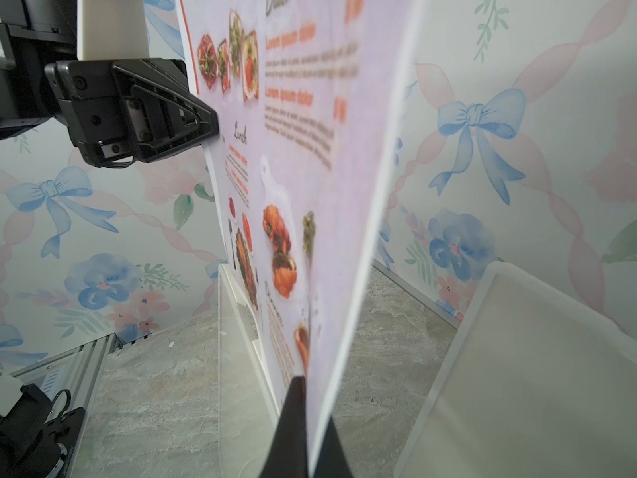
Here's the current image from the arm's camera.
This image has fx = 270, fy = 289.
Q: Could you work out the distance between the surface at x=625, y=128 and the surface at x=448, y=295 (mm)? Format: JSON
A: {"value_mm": 384}
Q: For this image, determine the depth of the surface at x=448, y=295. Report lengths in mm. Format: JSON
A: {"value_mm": 601}
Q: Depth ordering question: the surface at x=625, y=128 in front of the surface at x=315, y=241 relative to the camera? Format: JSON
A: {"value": false}
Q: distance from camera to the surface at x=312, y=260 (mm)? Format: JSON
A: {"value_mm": 94}
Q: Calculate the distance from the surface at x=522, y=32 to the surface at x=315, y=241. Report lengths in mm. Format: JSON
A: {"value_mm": 446}
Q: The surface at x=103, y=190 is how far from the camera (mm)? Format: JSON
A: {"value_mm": 585}
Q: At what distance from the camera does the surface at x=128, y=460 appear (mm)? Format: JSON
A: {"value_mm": 429}
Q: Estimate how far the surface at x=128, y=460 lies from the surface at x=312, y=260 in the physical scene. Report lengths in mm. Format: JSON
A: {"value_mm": 561}
